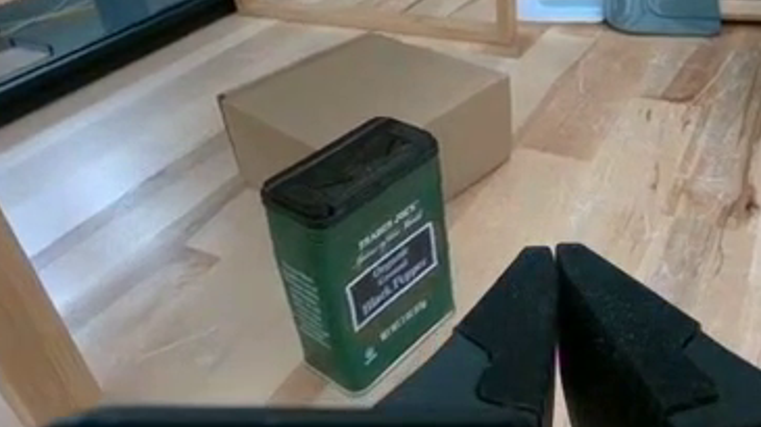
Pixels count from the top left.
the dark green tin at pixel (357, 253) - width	6.5 centimeters
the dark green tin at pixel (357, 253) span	9.4 centimeters
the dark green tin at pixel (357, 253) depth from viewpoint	22.9 centimeters
